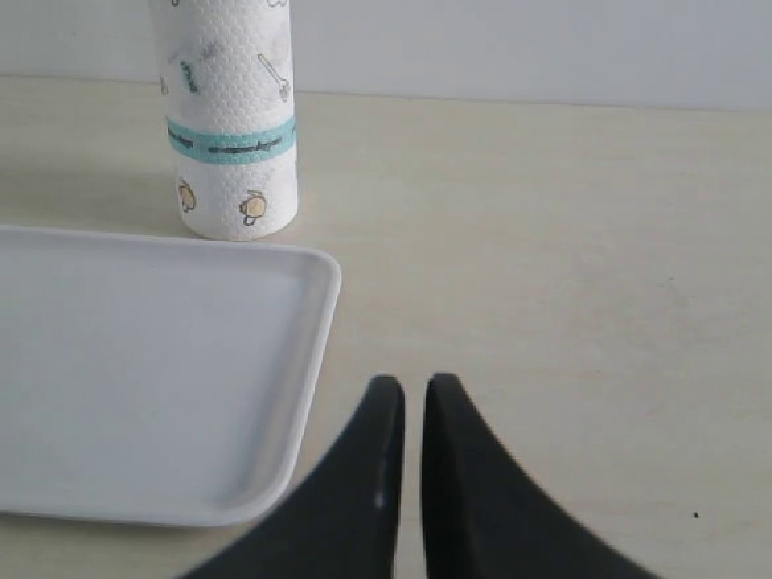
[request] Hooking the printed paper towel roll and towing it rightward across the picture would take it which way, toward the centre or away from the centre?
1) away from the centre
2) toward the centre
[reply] 2)
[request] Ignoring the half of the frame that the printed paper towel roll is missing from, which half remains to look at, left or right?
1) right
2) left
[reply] 2)
